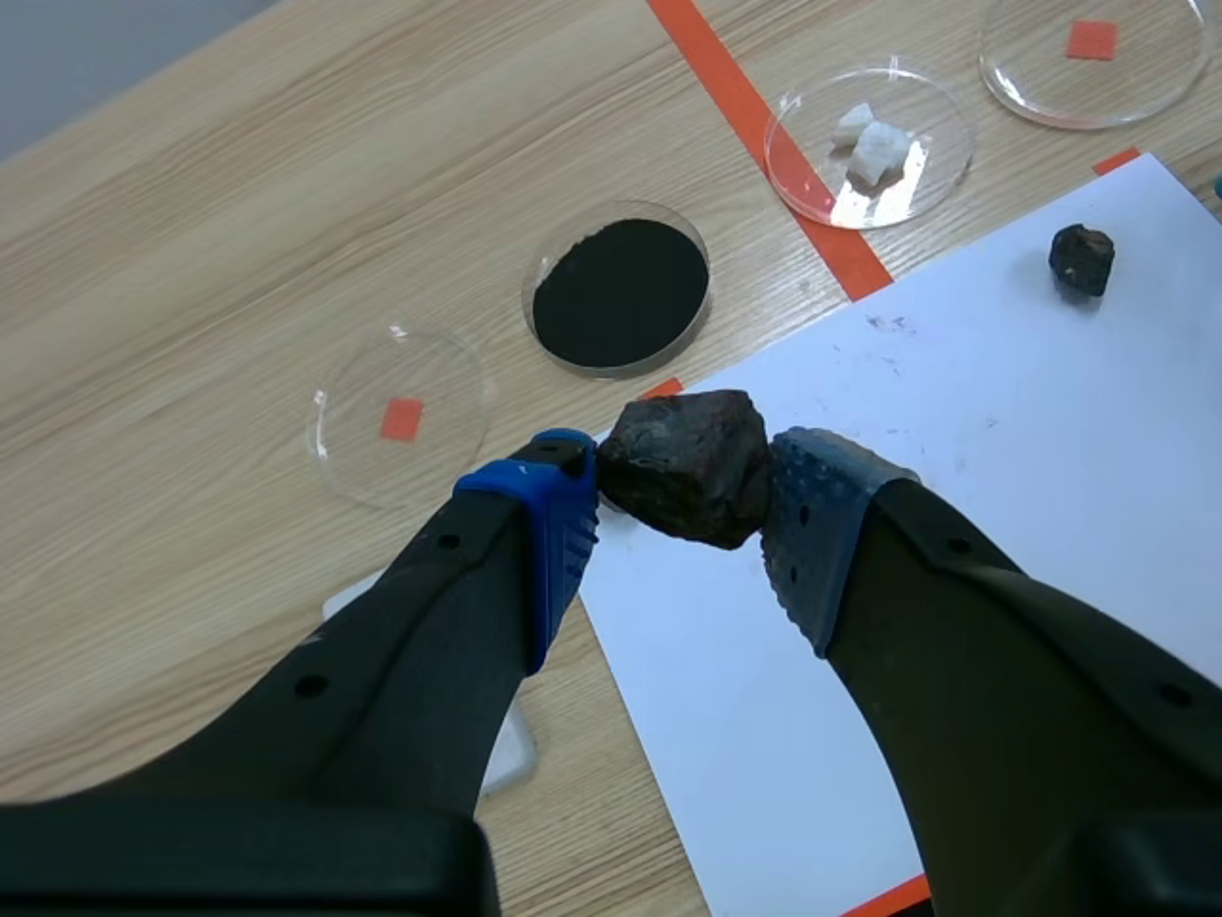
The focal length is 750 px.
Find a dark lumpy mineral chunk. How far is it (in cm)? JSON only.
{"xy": [688, 465], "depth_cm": 13.4}
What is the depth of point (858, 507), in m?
0.114
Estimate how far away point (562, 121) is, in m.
0.400
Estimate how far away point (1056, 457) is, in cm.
28.5
